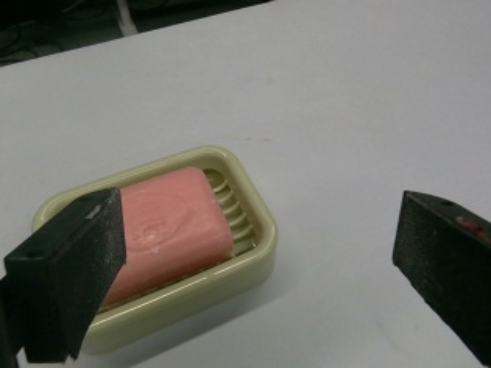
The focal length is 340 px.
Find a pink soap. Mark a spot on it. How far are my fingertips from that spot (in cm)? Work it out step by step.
Where the fingertips would meet: pixel (254, 209), depth ~ 11.4 cm
Pink soap: pixel (178, 237), depth ~ 16.4 cm
Forward = object depth - fingertip depth = 16.4 - 11.4 = 5.0 cm
Right of the fingertips ~ -3.3 cm
Down from the fingertips ~ 1.7 cm
Total distance = sqrt(forward**2 + right**2 + down**2) = sqrt(5.0**2 + (-3.3)**2 + 1.7**2) = 6.2 cm
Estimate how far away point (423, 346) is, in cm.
17.7
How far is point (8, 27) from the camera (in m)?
1.39
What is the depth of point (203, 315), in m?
0.18
